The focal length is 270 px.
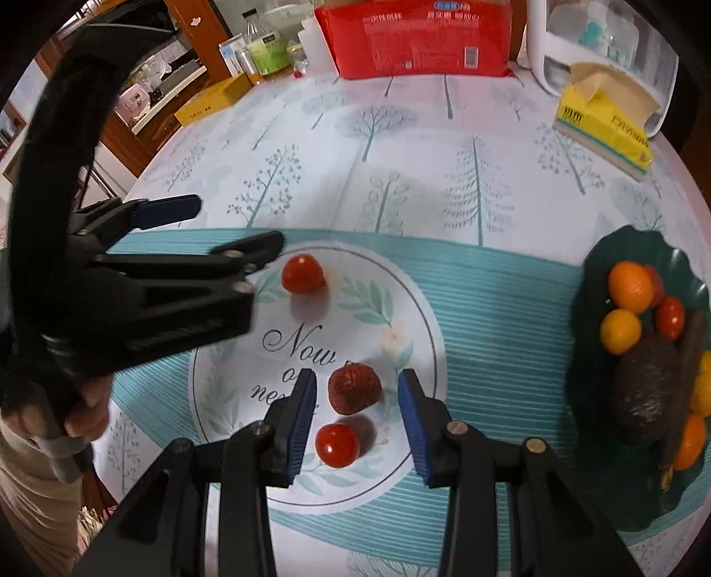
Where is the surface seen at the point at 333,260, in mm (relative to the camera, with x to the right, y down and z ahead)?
(-18, -35, 206)

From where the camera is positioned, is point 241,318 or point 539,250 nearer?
point 241,318

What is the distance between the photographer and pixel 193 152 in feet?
1.19

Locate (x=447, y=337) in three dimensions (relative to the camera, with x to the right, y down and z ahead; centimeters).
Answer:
(5.8, 2.1, 16.6)

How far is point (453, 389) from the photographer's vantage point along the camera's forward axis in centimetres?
15.4

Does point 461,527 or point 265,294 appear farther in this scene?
point 265,294

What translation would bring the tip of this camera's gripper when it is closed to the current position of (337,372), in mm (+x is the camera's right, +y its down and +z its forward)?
(-12, 1, 20)

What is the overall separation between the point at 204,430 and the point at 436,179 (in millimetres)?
291

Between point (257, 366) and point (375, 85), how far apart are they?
412mm

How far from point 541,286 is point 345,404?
0.509 ft

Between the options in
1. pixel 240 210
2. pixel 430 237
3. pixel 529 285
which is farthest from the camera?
pixel 240 210

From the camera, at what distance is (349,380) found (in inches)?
5.69

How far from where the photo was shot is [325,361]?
179 millimetres

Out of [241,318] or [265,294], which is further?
[265,294]

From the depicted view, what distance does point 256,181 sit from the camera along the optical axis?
27.1 centimetres

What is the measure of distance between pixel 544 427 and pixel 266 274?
236 millimetres

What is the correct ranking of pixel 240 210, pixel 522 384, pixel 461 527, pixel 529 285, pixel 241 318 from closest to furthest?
pixel 461 527
pixel 241 318
pixel 522 384
pixel 529 285
pixel 240 210

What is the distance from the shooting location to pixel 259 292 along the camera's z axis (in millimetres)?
211

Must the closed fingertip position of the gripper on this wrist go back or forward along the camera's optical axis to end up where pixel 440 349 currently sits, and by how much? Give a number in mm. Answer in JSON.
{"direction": "forward", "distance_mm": 35}

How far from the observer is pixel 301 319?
194mm

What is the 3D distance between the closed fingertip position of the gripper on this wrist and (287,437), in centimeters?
5.9

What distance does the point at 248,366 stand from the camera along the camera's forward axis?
19.0 centimetres

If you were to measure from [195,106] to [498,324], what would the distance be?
0.71 metres

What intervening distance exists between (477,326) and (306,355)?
0.381ft

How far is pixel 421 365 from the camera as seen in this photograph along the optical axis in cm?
16.4

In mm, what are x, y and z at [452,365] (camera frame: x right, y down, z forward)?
(60, 38, 159)

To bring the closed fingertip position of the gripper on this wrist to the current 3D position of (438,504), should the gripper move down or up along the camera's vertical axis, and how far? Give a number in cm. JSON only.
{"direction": "down", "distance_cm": 8.6}
